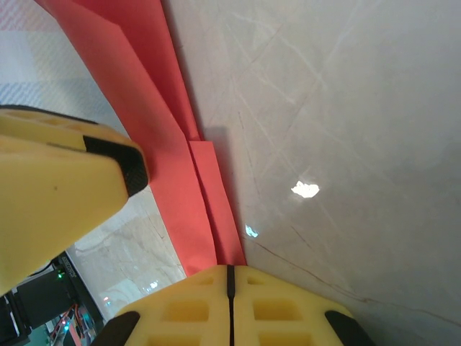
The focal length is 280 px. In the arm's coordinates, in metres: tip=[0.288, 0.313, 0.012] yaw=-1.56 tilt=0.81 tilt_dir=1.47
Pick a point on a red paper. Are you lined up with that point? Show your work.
Red paper: at (169, 155)
Going straight down, the gripper lands at: (238, 276)
Gap right in the image ≈ -0.026 m
Gap up in the image ≈ 0.038 m
Image right, in the arm's axes = (cos(yaw), sin(yaw)) = (cos(-1.56), sin(-1.56)) = (0.011, -1.000)
Image up, in the arm's axes = (-sin(yaw), cos(yaw)) = (1.000, 0.011)
Move = gap right × image right + gap up × image up = -0.026 × (0.011, -1.000) + 0.038 × (1.000, 0.011) = (0.038, 0.026) m
Goal = tip + move = (0.288, 0.313) + (0.038, 0.026) = (0.326, 0.339) m
Length of the move = √(0.038² + 0.026²) = 0.046 m
Lined up (within 0.02 m)? 0.046 ≥ 0.02, so no
